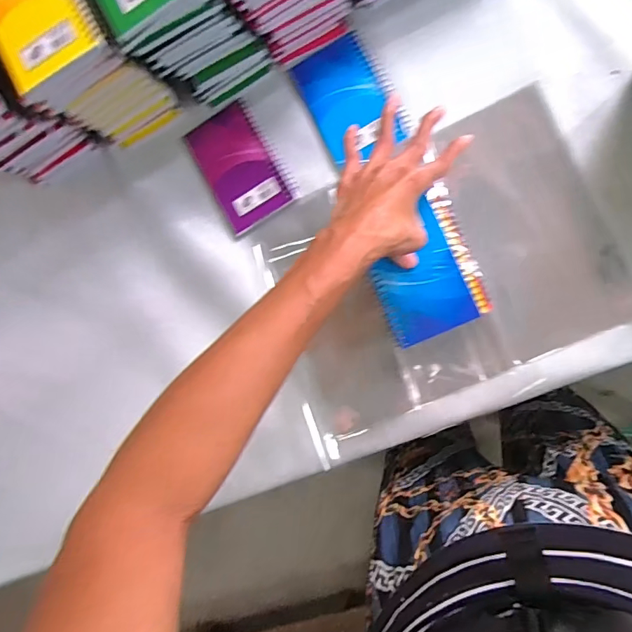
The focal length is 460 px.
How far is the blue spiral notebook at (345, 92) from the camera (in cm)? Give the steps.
Opposite edges: (313, 53), (367, 158)
Real size ≈ 12.8 cm
Size in the image = √((367 - 313)² + (158 - 53)²) = 118 px
Depth = focal length · real size / size in the image = 460 · 12.8 / 118 = 49.9 cm
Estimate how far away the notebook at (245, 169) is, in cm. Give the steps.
Opposite edges: (209, 117), (266, 218)
Real size ≈ 13.0 cm
Size in the image = √((266 - 209)² + (218 - 117)²) = 116 px
Depth = focal length · real size / size in the image = 460 · 13.0 / 116 = 51.6 cm
